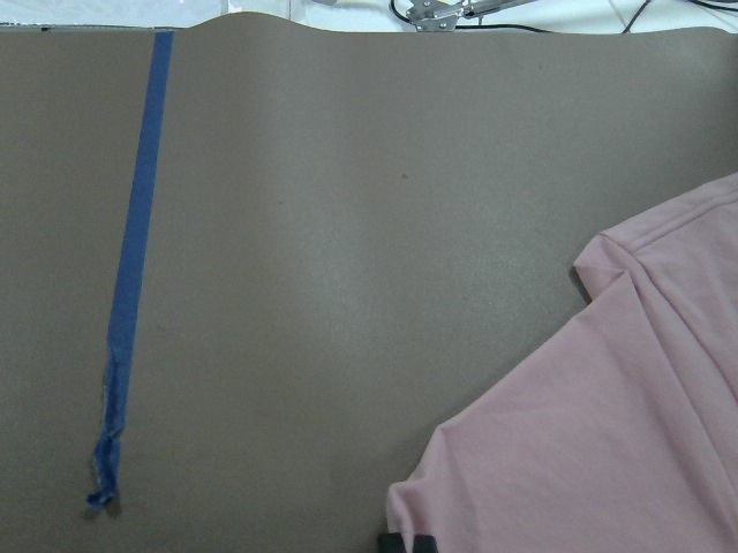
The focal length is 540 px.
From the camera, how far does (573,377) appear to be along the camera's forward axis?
210mm

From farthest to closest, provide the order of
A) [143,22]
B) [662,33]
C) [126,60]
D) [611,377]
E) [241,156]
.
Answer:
1. [143,22]
2. [662,33]
3. [126,60]
4. [241,156]
5. [611,377]

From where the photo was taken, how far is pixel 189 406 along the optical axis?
0.627ft

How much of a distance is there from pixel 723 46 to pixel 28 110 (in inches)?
16.16

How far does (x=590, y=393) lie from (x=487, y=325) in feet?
0.153

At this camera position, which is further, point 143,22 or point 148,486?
point 143,22

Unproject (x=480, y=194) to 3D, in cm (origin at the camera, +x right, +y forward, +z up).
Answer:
(5.3, 25.8, 4.1)

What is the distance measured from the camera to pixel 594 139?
286mm

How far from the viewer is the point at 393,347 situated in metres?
0.210

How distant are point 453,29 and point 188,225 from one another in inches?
13.71

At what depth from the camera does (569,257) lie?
24.2 cm

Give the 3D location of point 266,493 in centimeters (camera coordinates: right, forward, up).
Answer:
(-3.4, 17.8, -7.1)

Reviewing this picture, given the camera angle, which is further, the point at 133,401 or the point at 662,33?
the point at 662,33

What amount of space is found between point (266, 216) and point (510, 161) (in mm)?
126

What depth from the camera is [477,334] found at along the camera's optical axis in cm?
21.7

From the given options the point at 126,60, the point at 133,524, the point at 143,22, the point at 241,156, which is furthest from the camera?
the point at 143,22

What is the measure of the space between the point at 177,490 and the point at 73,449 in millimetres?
38

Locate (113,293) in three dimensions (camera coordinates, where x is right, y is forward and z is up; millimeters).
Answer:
(-101, 212, -5)

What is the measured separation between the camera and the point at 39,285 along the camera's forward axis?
0.212 metres

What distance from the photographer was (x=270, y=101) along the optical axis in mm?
280

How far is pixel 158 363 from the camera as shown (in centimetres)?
19.8

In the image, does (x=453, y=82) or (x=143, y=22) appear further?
(x=143, y=22)

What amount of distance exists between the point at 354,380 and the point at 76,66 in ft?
0.748
